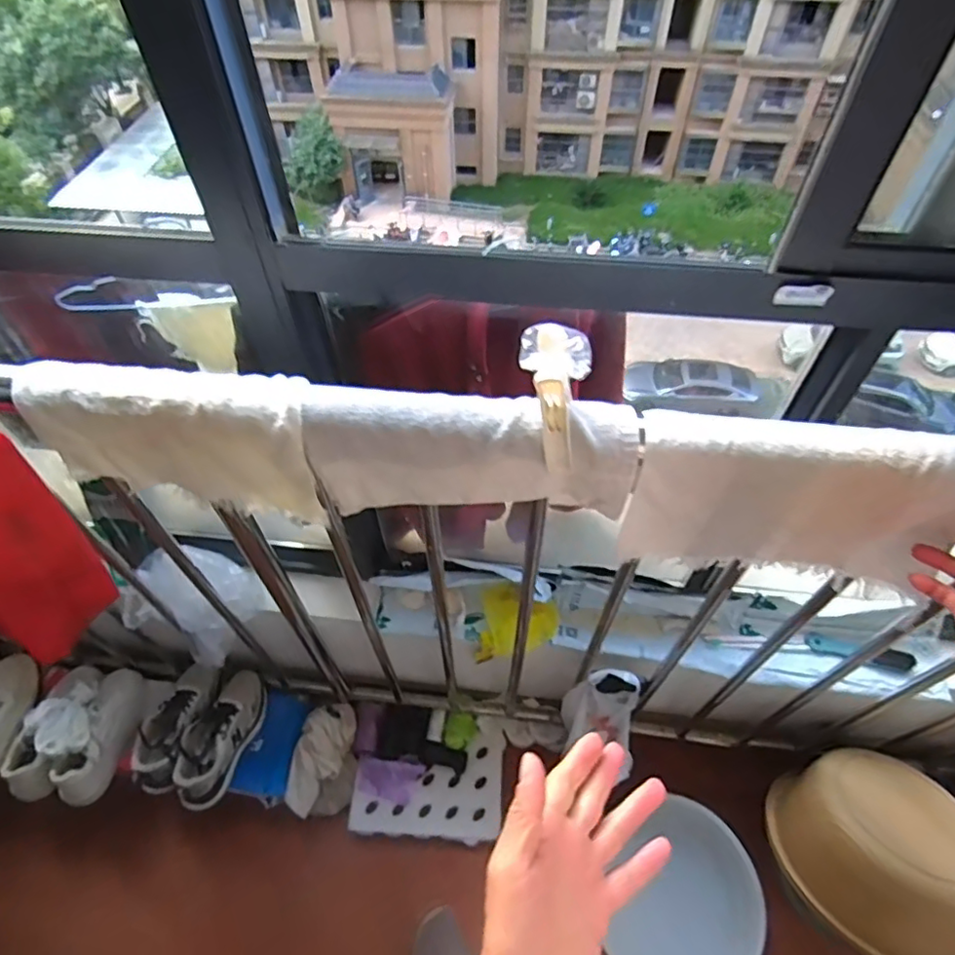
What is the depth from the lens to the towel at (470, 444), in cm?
61.8
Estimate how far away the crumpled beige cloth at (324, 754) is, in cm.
134.2
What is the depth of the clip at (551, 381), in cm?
54.9
